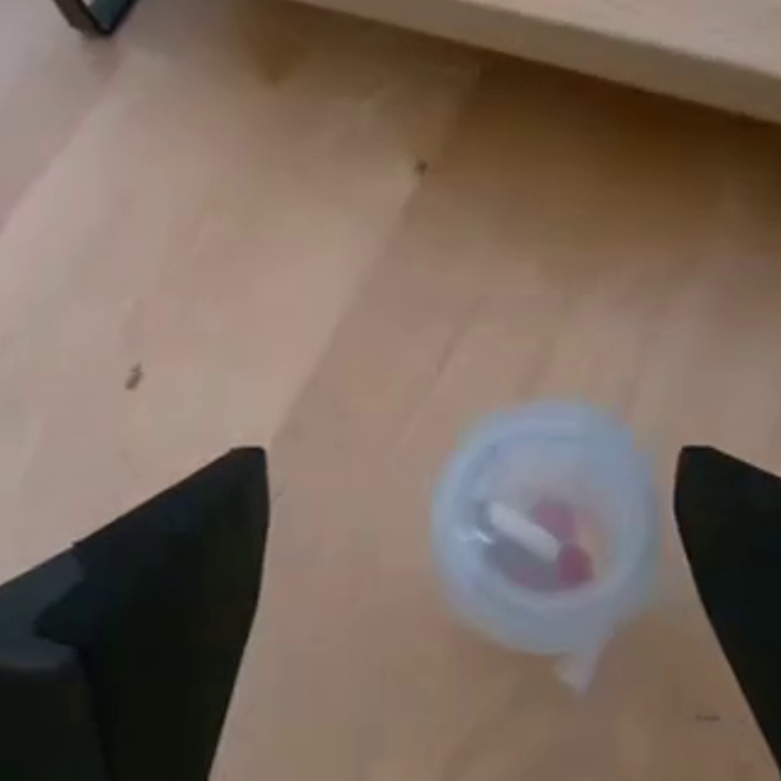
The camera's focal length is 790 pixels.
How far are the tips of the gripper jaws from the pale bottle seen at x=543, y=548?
57 millimetres from the fingertips.
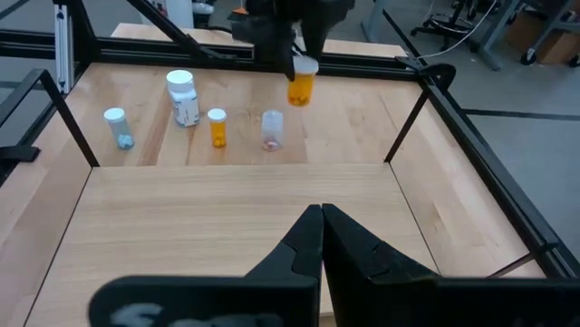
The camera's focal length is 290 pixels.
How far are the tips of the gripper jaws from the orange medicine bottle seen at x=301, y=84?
372 millimetres from the fingertips.
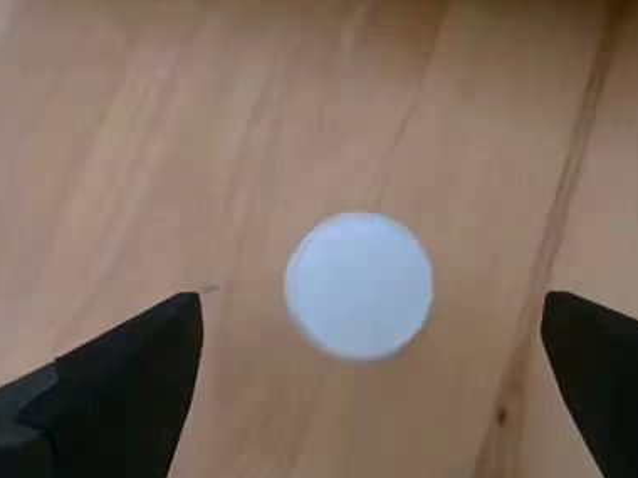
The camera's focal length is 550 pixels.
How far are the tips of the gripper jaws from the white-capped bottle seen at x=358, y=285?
12 millimetres from the fingertips.
